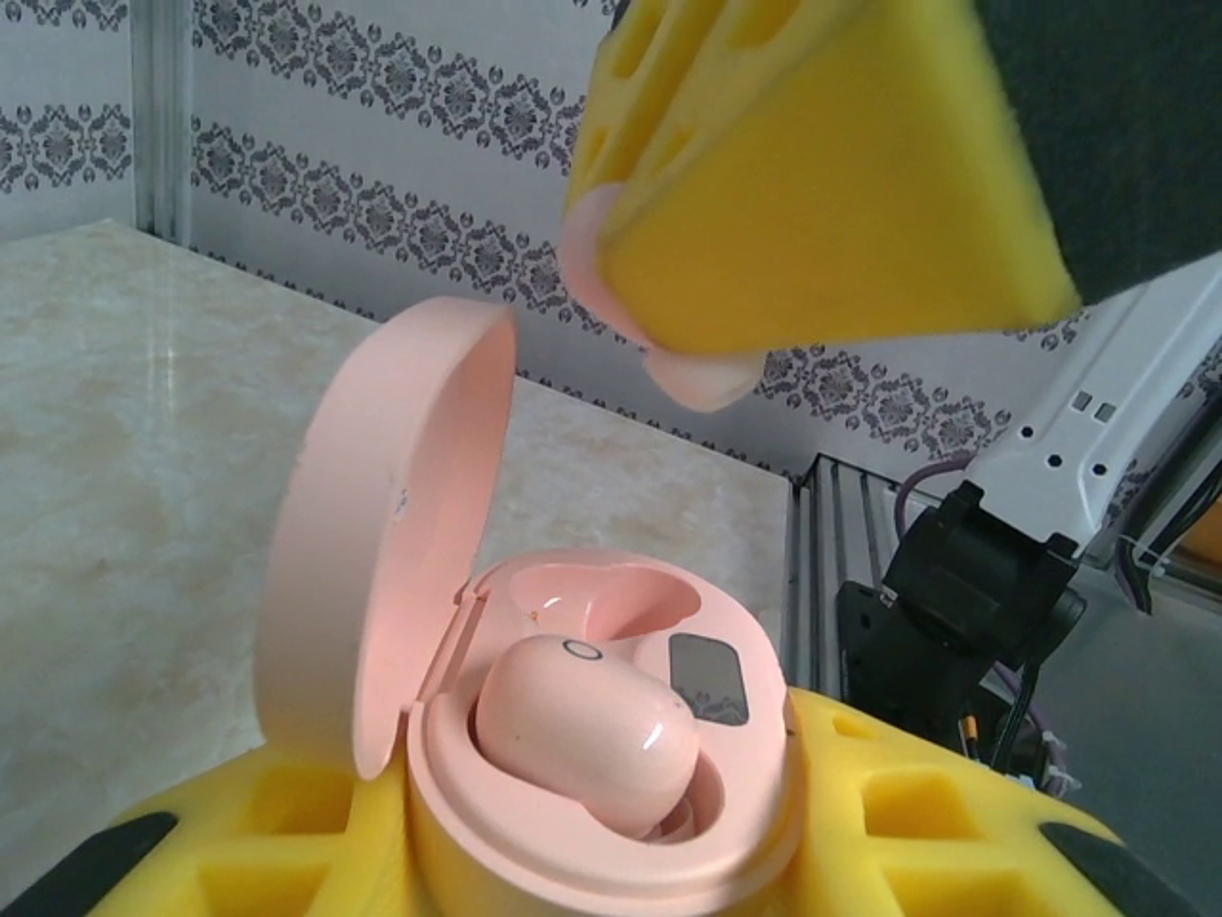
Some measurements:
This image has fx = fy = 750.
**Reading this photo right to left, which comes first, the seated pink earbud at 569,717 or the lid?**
The seated pink earbud.

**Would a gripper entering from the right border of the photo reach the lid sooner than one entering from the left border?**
No.

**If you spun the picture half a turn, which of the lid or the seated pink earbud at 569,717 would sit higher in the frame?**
The seated pink earbud.

